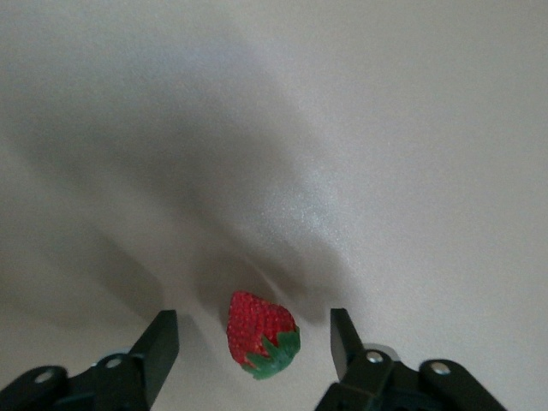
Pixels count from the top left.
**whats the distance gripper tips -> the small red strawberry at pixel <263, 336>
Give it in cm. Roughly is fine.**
About 3 centimetres from the small red strawberry at pixel <263, 336>.

